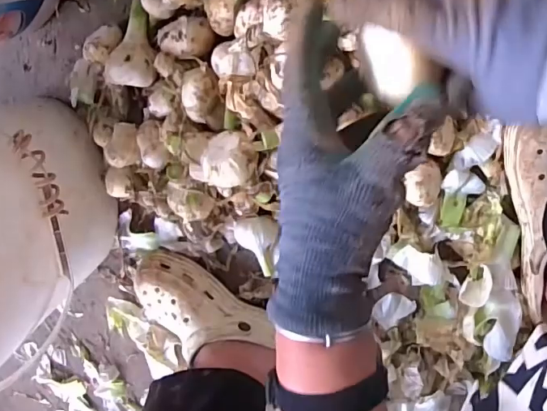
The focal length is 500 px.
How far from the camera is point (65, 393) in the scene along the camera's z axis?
0.847m

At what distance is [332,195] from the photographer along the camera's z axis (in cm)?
25.2

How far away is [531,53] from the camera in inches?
8.23

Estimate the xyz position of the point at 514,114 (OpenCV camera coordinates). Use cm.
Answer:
(12.3, -4.7, 23.3)

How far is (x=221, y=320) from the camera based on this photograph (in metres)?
0.587

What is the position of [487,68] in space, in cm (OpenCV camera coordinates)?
(10.4, -6.8, 22.4)

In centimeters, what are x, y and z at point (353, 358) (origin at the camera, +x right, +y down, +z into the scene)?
(4.2, 8.9, 27.9)

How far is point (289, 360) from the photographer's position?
0.929 feet

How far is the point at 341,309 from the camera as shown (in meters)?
0.268

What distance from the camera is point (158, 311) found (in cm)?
62.8

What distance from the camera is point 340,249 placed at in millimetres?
255

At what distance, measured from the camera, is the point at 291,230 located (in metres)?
0.271
